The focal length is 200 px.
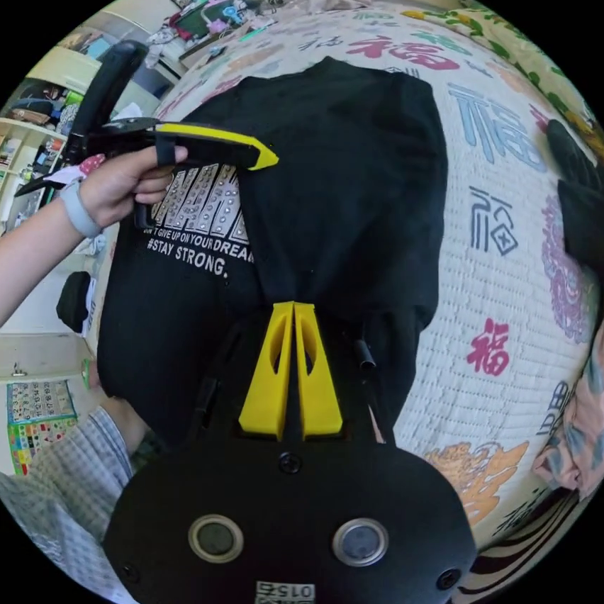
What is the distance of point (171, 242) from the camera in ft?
0.763

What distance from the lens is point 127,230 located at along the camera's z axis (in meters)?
0.297

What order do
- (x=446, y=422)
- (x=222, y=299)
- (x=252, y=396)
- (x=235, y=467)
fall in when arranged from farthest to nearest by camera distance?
(x=222, y=299), (x=446, y=422), (x=252, y=396), (x=235, y=467)

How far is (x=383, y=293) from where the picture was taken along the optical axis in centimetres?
12.4

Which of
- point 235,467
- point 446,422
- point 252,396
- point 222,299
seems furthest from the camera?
point 222,299

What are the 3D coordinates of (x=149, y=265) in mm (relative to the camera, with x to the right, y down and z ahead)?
(-232, -59, 248)

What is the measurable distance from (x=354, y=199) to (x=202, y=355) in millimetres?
220

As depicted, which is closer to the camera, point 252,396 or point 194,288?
point 252,396

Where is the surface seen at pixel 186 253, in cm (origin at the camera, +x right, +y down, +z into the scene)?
(-14.3, -6.2, 21.8)

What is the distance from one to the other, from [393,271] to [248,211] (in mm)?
145

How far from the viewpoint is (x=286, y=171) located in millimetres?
176

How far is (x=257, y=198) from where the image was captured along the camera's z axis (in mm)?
181

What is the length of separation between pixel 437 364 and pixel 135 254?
1.453 ft

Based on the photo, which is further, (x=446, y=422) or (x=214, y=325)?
(x=214, y=325)

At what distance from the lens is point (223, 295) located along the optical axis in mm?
191

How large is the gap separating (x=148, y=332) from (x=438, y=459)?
38.3 centimetres

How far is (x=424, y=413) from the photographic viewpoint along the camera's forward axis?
0.130 metres

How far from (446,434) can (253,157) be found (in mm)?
308

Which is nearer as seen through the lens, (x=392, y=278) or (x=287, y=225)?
(x=392, y=278)

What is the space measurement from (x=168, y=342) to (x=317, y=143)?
0.955 ft

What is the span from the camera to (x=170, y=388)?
0.715 feet

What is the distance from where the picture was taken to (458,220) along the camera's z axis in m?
0.130

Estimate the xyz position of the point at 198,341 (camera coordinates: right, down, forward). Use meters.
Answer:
(-0.117, 0.044, 0.202)
